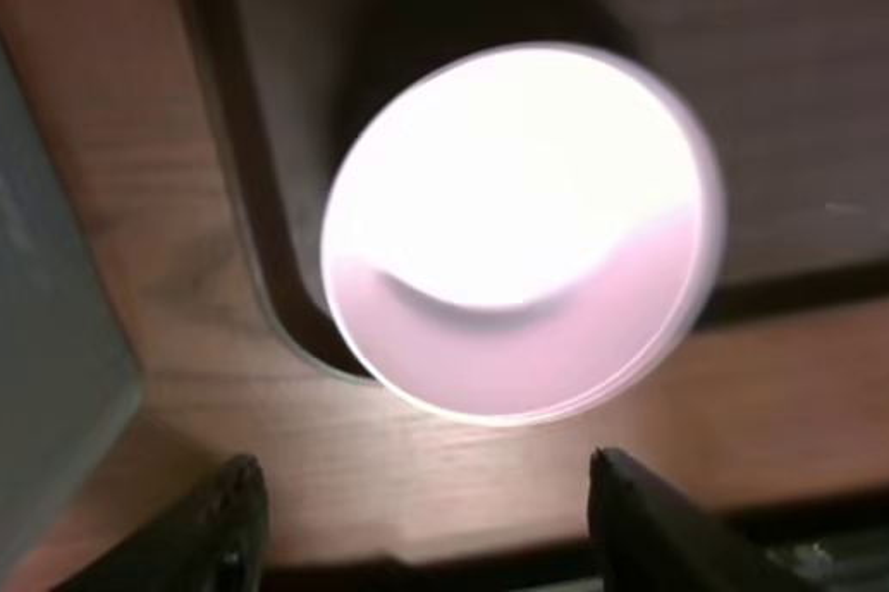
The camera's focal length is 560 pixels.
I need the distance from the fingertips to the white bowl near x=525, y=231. 12.9cm
